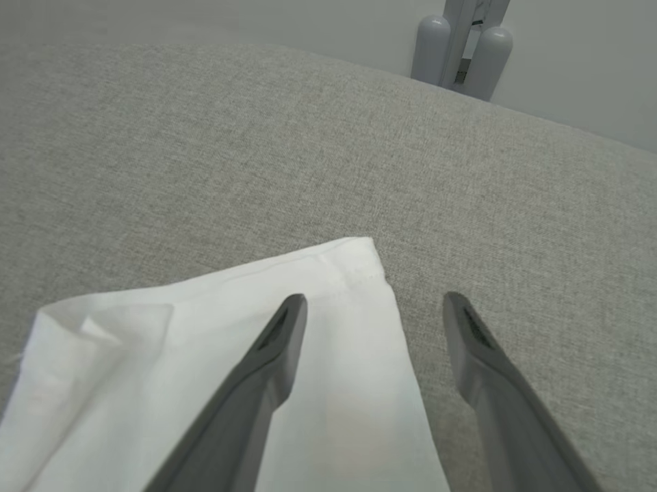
Operator: Work out how much farther the point at (x=536, y=350) lies from the camera than the point at (x=535, y=413) does.
Robot: 2.8 inches
Operator: Could you estimate how far the point at (x=512, y=266) is from the camera?
Robot: 6.0 inches
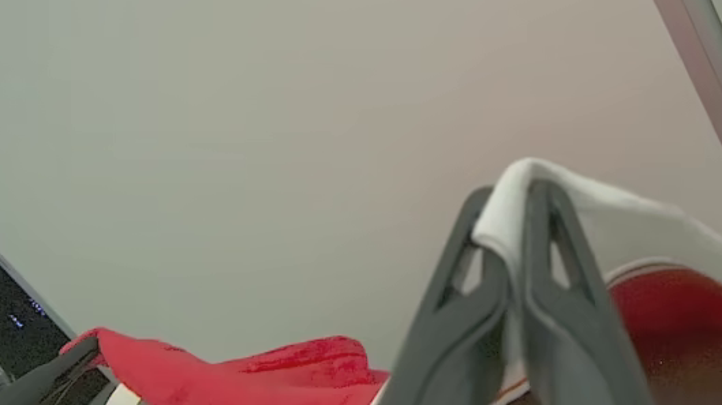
Operator: Work out how much farther the point at (x=182, y=102) lies from the camera than the point at (x=403, y=57) does.
Robot: 4.9 inches
Operator: Could you estimate how far the point at (x=369, y=53) is from the camera?
Robot: 21.2 inches
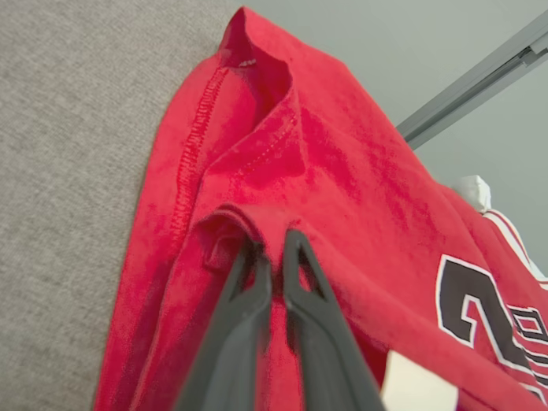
Operator: Work out how much farther the point at (x=382, y=86) lies from the camera than the point at (x=334, y=261) does.
Robot: 18.5 inches
Operator: Could you estimate how far the point at (x=171, y=258) is from the camera?
Robot: 4.6 inches
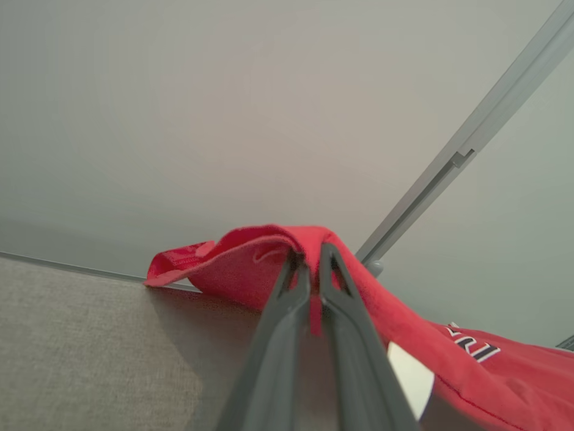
Operator: Work out how much farther the point at (x=352, y=54) lies from the camera than the point at (x=80, y=384) does.
Robot: 5.8 inches
Operator: Could you estimate how far the point at (x=208, y=63) is from the camera?
Robot: 11.5 inches
